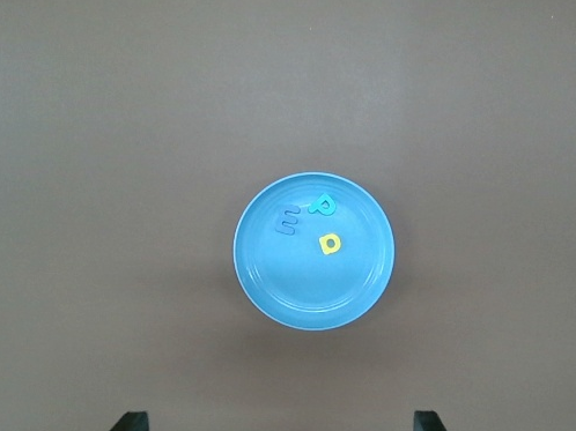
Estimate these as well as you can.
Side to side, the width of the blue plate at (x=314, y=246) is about 20 cm.
